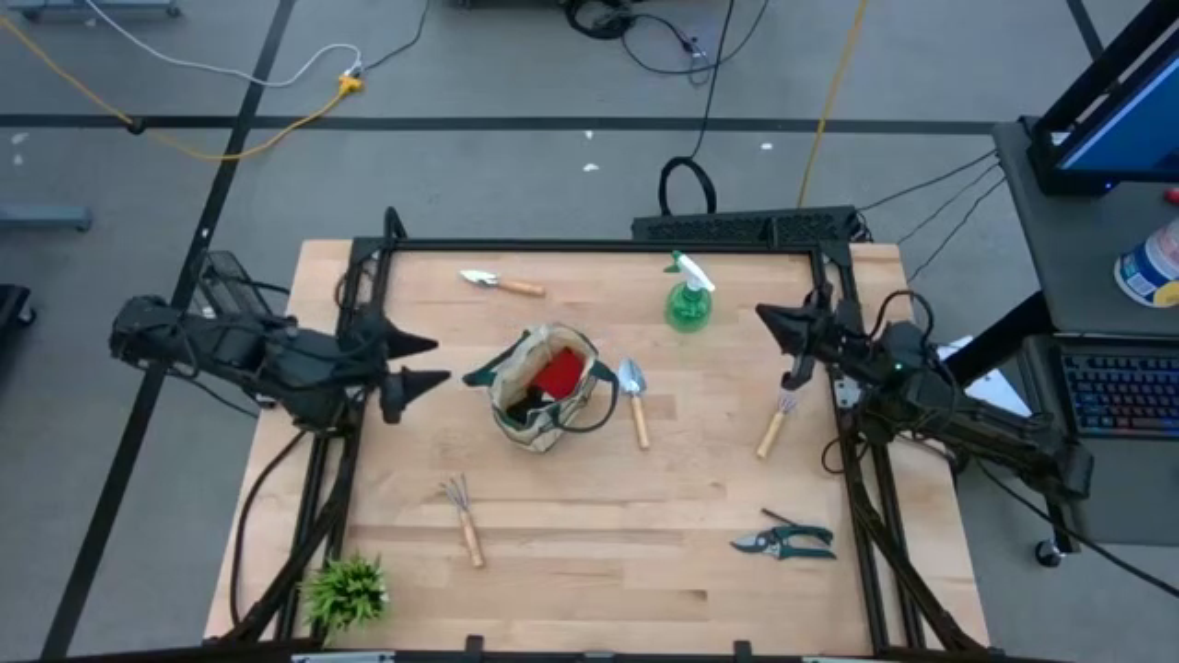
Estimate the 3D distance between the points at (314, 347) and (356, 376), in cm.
9.8
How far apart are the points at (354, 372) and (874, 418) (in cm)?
75.9
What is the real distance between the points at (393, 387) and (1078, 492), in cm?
92.8
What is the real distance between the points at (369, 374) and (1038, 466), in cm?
91.6
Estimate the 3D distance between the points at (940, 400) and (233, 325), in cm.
93.4
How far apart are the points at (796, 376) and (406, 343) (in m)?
0.54
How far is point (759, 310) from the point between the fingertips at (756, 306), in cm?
0.8
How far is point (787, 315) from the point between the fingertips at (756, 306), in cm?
4.7
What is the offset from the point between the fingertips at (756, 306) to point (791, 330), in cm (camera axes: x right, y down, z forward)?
4.4, 3.5, -2.0
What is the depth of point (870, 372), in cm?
83.4
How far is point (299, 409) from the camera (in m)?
0.89
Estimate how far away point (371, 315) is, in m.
0.73
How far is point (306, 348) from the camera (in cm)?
65.3
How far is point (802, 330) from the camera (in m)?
0.82
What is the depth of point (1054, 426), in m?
0.79
